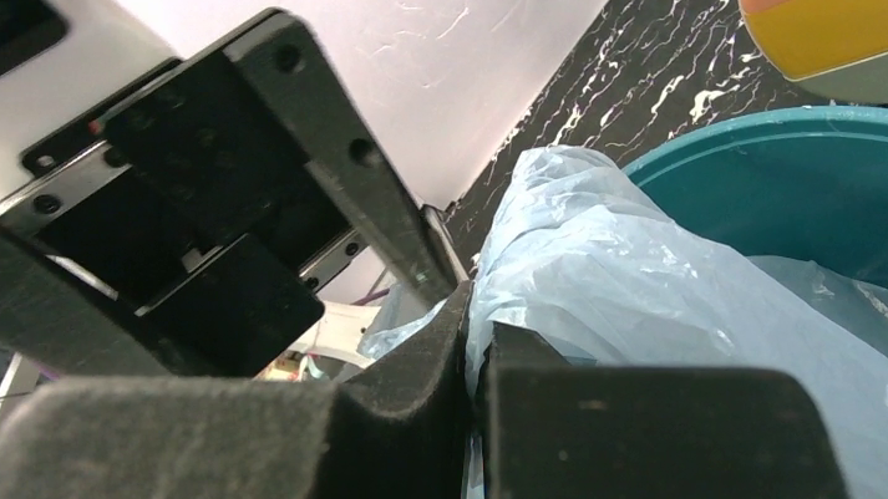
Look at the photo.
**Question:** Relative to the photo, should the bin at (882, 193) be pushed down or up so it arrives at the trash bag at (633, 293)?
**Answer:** down

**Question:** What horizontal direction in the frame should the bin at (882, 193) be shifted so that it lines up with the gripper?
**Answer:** left

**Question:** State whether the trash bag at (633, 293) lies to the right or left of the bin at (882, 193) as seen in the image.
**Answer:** left

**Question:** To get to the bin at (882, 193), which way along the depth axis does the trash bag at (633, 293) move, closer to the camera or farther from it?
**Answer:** farther

